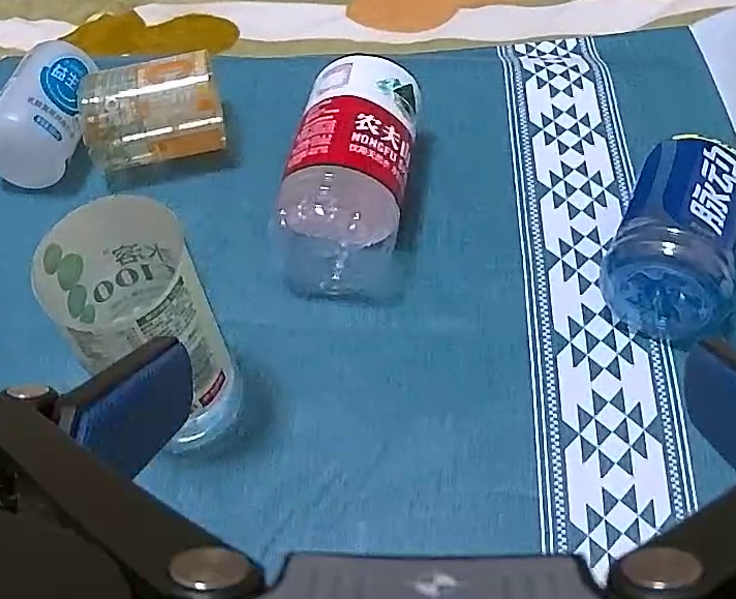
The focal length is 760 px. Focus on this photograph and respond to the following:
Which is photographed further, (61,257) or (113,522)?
(61,257)

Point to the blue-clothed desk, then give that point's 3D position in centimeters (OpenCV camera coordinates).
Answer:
(421, 437), at (2.3, 6.2, 34.4)

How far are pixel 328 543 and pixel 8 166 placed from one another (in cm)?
28.5

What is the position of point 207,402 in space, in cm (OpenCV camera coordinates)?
(-6.8, 4.5, 32.4)

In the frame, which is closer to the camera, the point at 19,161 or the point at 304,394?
the point at 304,394

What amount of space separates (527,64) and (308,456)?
0.964ft

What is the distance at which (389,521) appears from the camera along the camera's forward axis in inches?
12.68

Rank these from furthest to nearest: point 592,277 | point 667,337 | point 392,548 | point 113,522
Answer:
point 592,277, point 667,337, point 392,548, point 113,522

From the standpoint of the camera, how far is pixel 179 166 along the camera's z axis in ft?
1.47

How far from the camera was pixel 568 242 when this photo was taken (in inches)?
15.72

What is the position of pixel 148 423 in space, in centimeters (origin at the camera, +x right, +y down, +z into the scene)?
(-3.6, 2.1, 12.2)

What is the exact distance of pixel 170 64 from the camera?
1.343ft

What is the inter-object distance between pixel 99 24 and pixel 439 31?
1.351 ft

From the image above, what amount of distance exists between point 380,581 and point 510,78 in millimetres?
454

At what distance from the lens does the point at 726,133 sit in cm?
43.2

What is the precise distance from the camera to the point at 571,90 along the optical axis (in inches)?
18.28

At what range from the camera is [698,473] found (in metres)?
0.32

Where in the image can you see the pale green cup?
(132, 305)

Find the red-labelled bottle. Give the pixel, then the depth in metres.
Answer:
(347, 176), 0.359 metres

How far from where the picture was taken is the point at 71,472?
0.08 meters
